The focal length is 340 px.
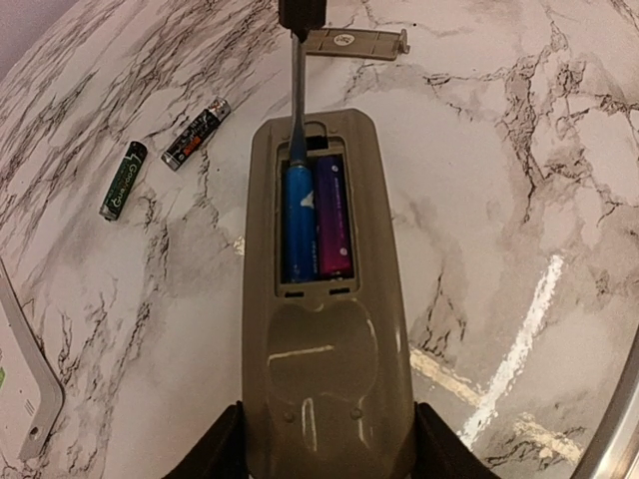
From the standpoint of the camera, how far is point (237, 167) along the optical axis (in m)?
0.145

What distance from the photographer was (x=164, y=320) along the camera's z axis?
0.126 m

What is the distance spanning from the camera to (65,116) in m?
0.199

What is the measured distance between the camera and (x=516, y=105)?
13.3 cm

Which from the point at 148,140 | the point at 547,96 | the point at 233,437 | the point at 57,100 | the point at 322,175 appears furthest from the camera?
the point at 57,100

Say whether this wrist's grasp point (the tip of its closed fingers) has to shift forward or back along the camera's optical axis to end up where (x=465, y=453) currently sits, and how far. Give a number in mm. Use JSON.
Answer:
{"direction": "back", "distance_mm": 31}

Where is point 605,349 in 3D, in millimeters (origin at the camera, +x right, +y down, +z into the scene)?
(104, 38, 92)

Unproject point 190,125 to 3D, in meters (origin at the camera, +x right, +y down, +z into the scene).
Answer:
(-0.066, -0.059, 0.148)

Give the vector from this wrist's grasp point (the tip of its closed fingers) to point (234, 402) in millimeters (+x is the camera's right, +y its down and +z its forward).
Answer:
(-34, 3, 17)

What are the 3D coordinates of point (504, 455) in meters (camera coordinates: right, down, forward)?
(0.061, 0.071, 0.088)

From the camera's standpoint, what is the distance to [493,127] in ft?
0.428

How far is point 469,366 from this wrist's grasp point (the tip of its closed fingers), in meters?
0.050

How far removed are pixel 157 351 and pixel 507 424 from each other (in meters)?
0.134

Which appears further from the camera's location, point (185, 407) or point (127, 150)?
point (127, 150)

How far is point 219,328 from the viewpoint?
121 mm

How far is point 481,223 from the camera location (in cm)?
11.8

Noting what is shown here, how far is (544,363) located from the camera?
96 mm

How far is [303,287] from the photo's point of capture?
3.72 inches

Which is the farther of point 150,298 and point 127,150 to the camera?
point 127,150

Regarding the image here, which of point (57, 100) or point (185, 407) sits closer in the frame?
point (185, 407)

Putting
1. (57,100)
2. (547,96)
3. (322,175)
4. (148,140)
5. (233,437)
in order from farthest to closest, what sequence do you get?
(57,100) → (148,140) → (547,96) → (322,175) → (233,437)

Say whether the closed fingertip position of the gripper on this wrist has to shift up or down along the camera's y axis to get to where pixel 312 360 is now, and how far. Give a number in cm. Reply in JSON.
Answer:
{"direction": "up", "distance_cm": 2.3}

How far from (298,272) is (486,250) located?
0.069m

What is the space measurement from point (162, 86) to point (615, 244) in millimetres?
256

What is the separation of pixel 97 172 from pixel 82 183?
1.3 cm

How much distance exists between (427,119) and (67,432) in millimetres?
227

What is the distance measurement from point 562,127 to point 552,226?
0.055 metres
